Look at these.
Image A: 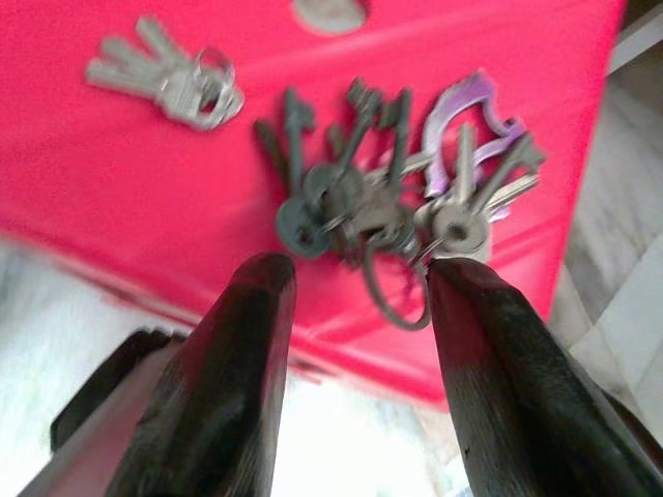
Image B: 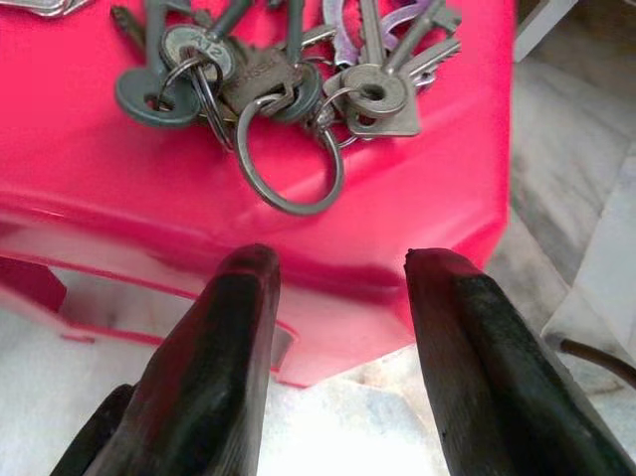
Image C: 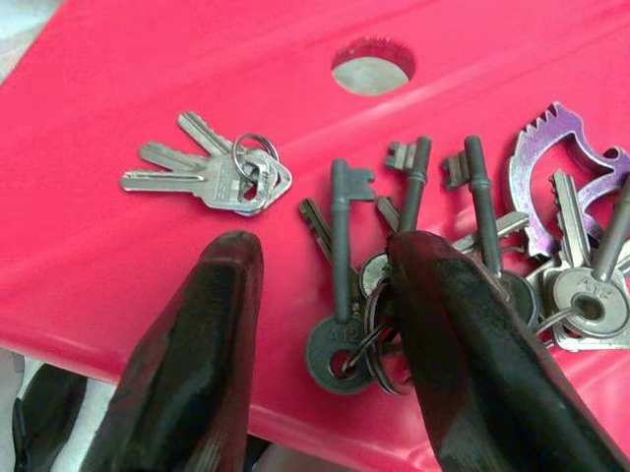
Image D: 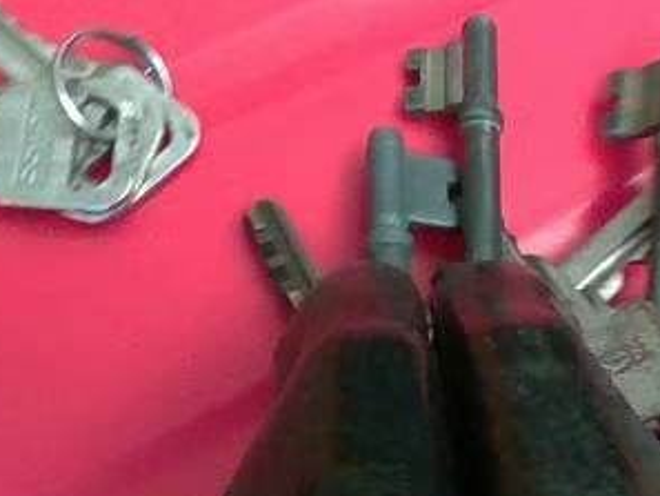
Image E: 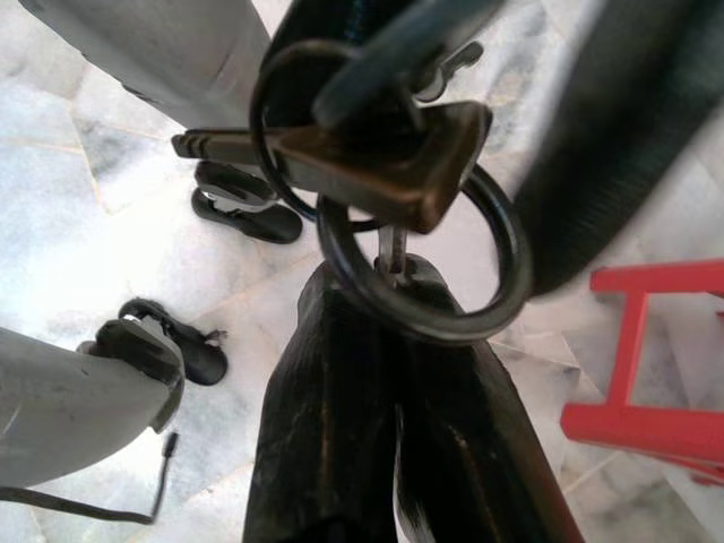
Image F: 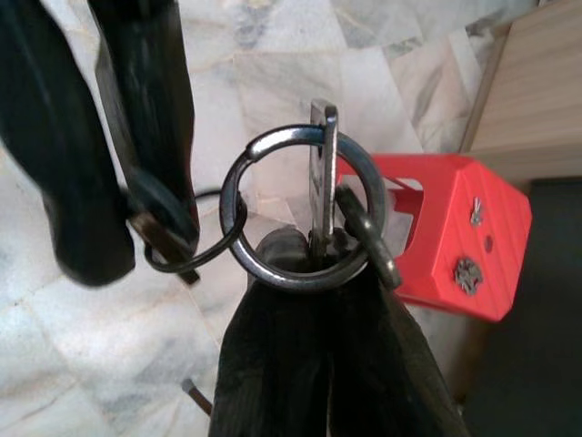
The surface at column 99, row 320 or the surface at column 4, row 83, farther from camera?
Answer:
surface at column 99, row 320
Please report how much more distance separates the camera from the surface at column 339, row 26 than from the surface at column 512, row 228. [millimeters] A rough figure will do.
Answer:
317
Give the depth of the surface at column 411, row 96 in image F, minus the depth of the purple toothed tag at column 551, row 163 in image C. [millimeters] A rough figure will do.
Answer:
1059
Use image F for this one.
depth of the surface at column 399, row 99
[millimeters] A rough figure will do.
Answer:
1165
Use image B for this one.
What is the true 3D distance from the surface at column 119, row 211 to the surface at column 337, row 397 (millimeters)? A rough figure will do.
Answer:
489
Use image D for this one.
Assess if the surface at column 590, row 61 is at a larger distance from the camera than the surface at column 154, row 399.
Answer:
yes
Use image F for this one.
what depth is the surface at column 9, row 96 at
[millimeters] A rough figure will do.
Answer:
71
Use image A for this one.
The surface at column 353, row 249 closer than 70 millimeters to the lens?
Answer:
no
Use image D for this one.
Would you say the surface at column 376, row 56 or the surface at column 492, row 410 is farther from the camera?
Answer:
surface at column 376, row 56
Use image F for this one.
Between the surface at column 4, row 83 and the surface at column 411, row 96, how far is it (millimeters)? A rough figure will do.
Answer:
1258
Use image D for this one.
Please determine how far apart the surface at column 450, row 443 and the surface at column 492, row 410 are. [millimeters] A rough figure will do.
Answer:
4
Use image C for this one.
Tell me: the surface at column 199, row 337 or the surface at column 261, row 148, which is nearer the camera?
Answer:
surface at column 199, row 337
